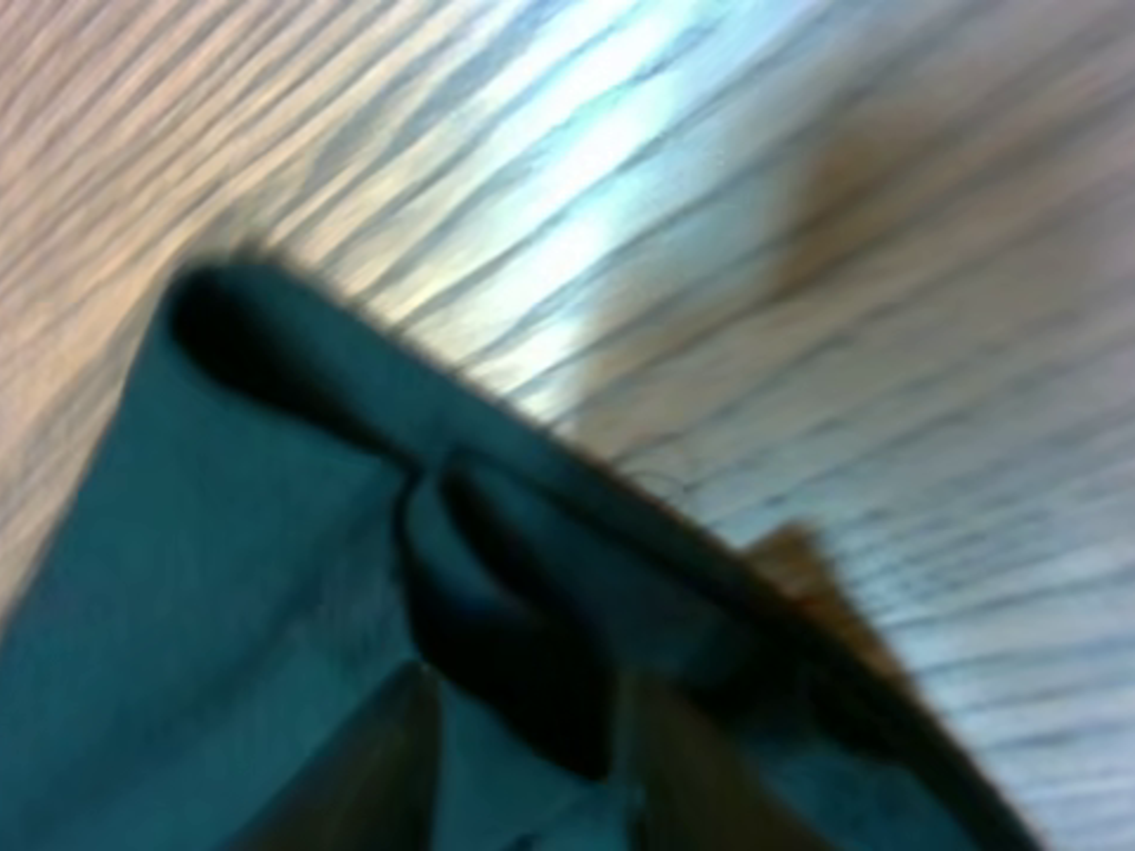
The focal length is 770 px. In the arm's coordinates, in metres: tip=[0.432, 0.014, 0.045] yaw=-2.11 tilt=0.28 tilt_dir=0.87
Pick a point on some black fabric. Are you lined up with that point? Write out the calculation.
Black fabric: pixel (329, 528)
Going straight down, the gripper lands at: (596, 527)
Error right in the picture ≈ -0.053 m
Error up in the picture ≈ -0.009 m
Picture right, in the arm's axes = (cos(yaw), sin(yaw)) = (cos(-2.11), sin(-2.11)) = (-0.513, -0.858)
Picture up, in the arm's axes = (-sin(yaw), cos(yaw)) = (0.858, -0.513)
Move = error right · picture right + error up · picture up = -0.053 · (-0.513, -0.858) + (-0.009) · (0.858, -0.513) = (0.019, 0.050) m
New position = tip + move = (0.432, 0.014) + (0.019, 0.050) = (0.451, 0.064) m
Length of the move = √(0.019² + 0.050²) = 0.053 m
Lined up (within 0.02 m)? 0.053 ≥ 0.02, so no
